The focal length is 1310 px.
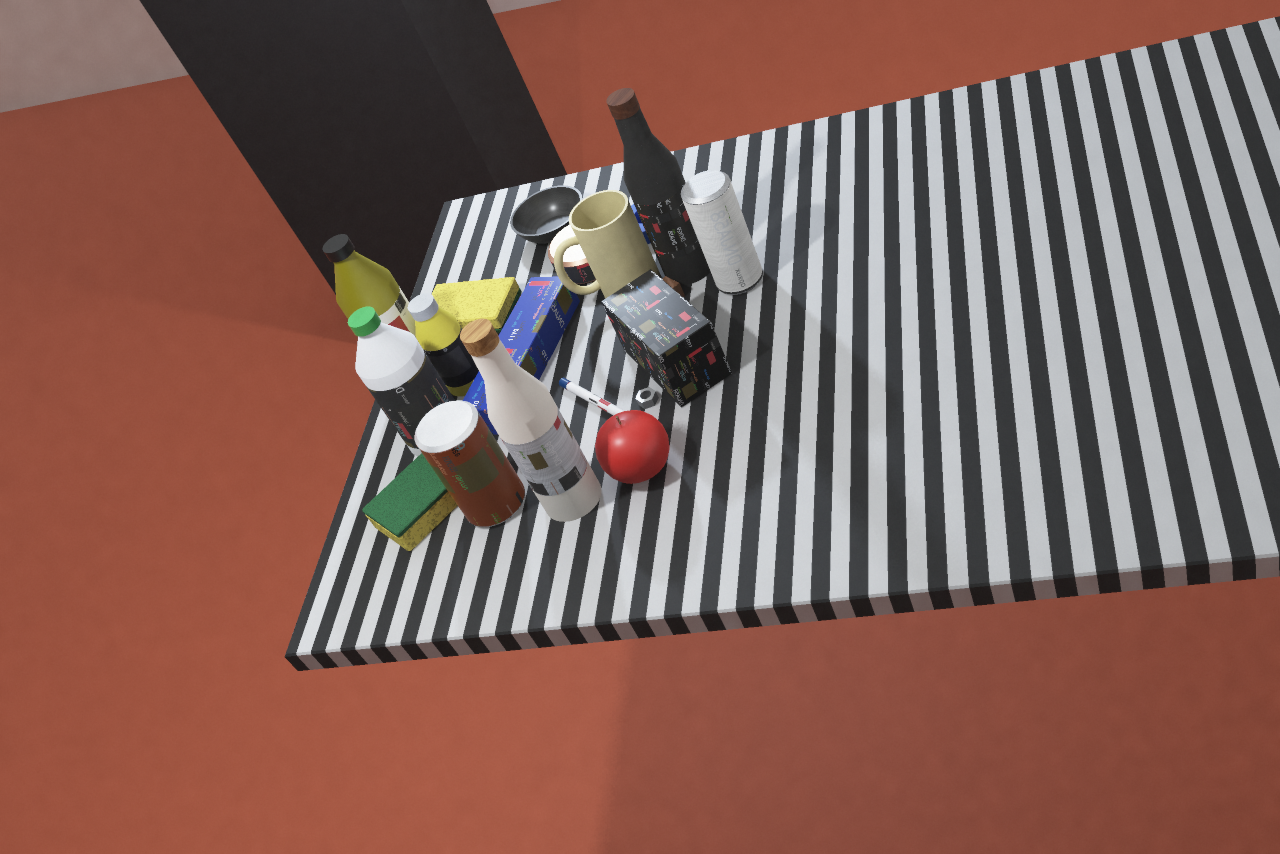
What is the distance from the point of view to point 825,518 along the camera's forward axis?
3.813ft

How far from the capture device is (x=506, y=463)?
127.8cm

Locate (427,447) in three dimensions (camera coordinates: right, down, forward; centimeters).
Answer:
(-19.9, 1.9, 122.3)

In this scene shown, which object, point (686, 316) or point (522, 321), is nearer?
point (686, 316)

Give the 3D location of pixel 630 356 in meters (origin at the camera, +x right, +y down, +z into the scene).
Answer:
(-0.010, -0.076, 1.401)

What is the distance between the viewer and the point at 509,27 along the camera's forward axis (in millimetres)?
4004

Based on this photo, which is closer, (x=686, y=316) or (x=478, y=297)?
(x=686, y=316)

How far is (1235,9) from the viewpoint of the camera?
112.42 inches

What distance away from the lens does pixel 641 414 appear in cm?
124.6

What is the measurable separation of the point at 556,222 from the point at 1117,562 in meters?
0.841

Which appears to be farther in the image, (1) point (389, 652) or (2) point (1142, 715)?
(2) point (1142, 715)

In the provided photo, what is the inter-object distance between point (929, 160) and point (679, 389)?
0.414 meters

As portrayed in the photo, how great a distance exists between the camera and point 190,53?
8.356ft

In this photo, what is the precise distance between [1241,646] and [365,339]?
1.323 m

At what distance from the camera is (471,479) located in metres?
1.246

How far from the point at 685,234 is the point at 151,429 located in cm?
216.6

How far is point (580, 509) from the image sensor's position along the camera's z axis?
125.9cm
